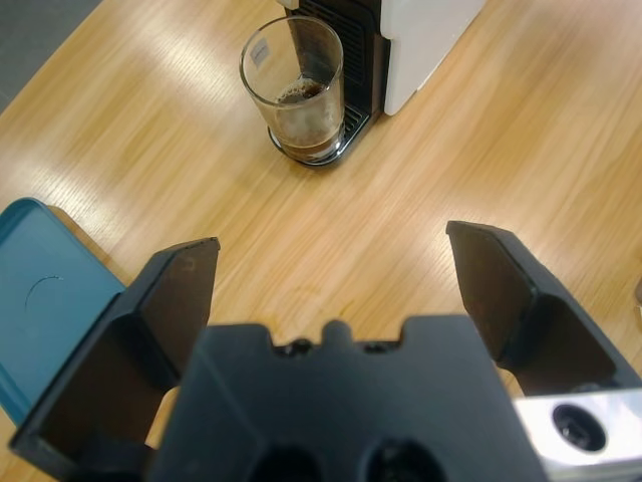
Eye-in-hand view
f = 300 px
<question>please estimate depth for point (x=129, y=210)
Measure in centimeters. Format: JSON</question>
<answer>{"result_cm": 32.0}</answer>
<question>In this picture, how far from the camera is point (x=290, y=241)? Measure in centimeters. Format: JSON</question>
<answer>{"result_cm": 29.7}</answer>
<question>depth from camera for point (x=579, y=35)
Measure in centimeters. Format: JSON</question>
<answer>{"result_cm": 30.4}</answer>
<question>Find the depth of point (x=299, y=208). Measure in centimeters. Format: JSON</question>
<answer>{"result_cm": 30.2}</answer>
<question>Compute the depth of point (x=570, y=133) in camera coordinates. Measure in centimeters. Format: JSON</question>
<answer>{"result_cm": 28.8}</answer>
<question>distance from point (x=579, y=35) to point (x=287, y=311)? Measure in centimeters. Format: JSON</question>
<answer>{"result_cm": 42.2}</answer>
